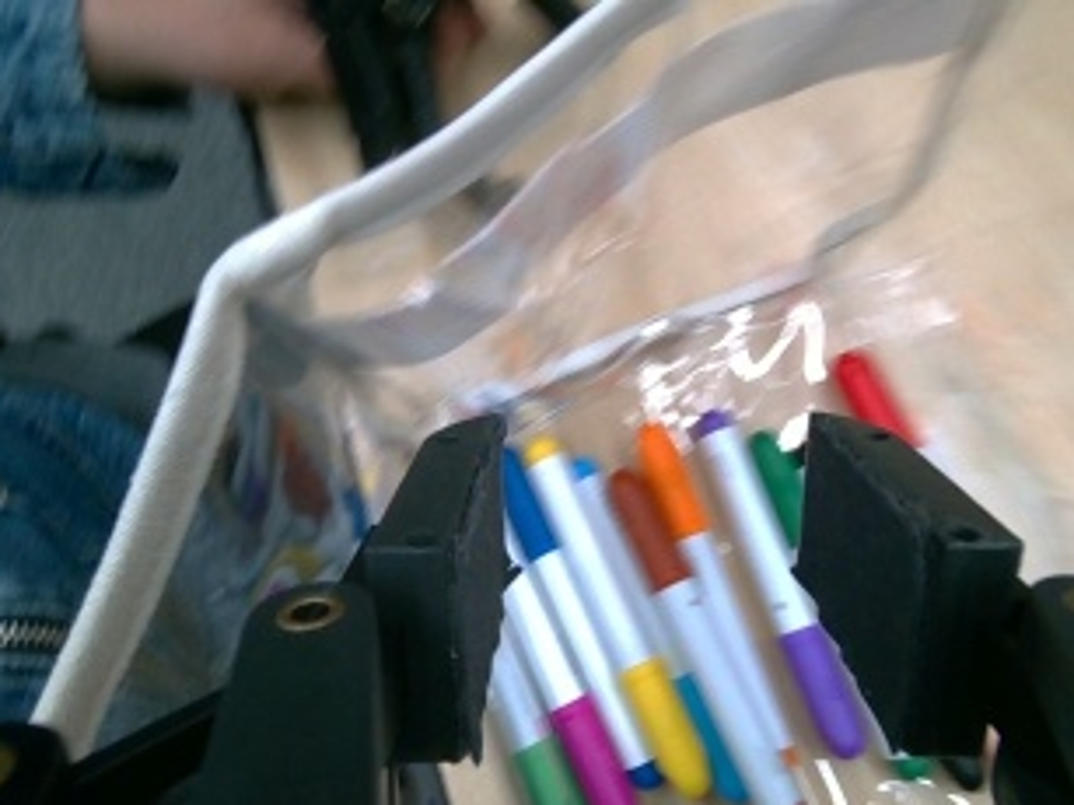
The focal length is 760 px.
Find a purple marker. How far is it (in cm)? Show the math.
Position in the image: (820, 673)
Edges: (704, 414), (855, 753)
Size in the image = √((855 - 704)² + (753 - 414)²) = 371 px
Actual size ≈ 13.4 cm
Depth = focal length · actual size / size in the image = 760 · 13.4 / 371 = 27.5 cm
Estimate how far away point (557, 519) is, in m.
0.287
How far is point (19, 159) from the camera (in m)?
0.315
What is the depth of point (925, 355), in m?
0.321
